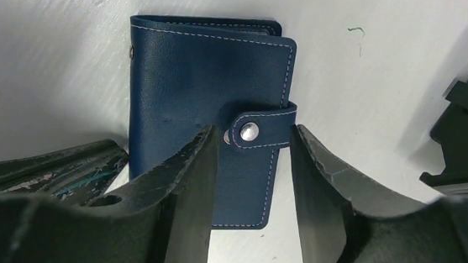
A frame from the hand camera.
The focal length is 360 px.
The forward distance from the fingertips along the gripper's pointing direction to the wallet is 0.036 m.
In this image, the wallet sits on the gripper's left.
